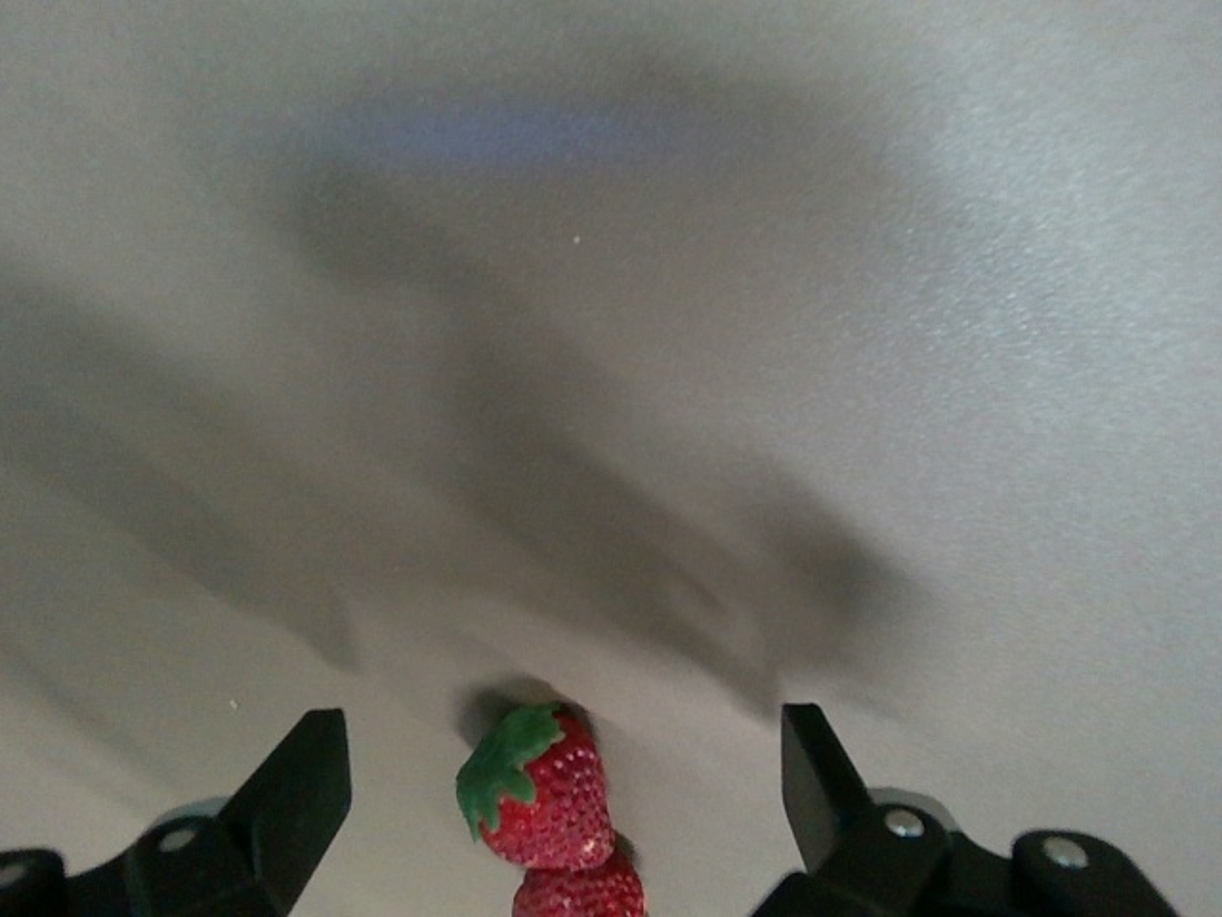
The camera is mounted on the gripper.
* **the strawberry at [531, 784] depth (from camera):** 0.159 m
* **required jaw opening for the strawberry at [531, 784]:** 0.033 m
